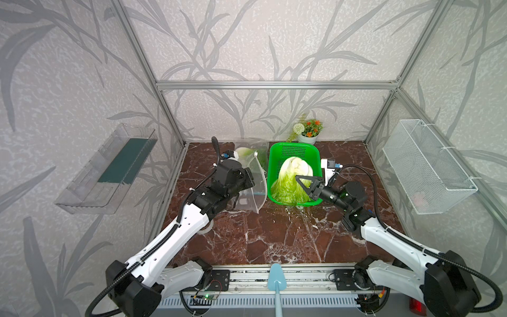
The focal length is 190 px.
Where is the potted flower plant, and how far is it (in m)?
(307, 132), 1.102 m
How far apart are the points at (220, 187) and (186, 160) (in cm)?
69.5
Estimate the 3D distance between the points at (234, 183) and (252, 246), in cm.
41.1
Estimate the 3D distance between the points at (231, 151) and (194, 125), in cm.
62.1
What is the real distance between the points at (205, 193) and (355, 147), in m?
1.006
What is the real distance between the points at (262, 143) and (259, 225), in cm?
45.3
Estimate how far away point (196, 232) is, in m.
0.490
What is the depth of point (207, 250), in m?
0.829
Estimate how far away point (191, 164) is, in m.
1.119
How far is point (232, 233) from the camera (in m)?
0.870
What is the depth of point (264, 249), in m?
0.828
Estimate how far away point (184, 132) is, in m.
1.211
